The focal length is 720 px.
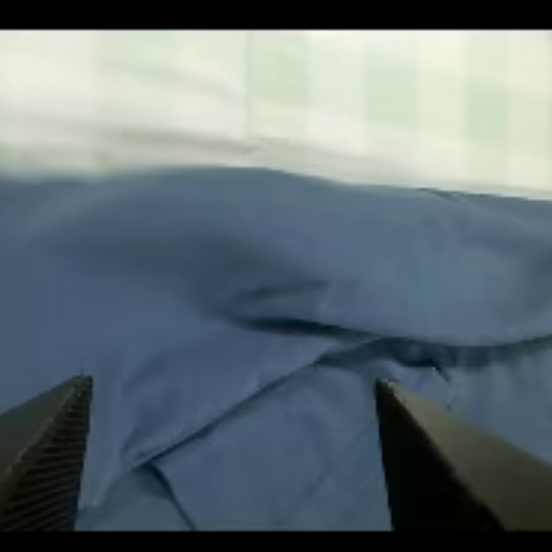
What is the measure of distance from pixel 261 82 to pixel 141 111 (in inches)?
2.71

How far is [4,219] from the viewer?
0.294 m

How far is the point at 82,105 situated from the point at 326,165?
0.440ft

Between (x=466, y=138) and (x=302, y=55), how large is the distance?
123mm

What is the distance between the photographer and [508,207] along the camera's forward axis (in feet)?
1.470

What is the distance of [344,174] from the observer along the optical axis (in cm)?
39.4

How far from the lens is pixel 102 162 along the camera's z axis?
12.68 inches

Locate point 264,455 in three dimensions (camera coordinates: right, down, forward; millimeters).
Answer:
(-6, 88, 349)

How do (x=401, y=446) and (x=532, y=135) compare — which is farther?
(x=532, y=135)

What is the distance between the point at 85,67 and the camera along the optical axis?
31.9 cm

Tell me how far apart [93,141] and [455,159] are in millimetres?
223

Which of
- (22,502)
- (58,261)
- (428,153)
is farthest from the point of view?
(428,153)

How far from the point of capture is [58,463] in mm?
99

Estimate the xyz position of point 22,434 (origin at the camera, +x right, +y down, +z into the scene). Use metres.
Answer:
(-0.033, 0.020, 0.091)

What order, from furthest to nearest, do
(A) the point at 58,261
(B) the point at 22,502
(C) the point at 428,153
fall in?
1. (C) the point at 428,153
2. (A) the point at 58,261
3. (B) the point at 22,502

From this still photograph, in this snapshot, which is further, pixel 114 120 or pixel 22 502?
pixel 114 120

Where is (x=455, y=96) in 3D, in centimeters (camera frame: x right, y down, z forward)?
(10.8, -10.8, 44.0)

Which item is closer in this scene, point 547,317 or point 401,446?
point 401,446

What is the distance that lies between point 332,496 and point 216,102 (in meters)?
0.208

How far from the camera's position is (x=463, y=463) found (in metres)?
0.086

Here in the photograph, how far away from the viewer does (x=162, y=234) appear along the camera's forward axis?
32.2 centimetres

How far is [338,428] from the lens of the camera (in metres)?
0.371

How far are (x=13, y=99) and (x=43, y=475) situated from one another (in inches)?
9.70
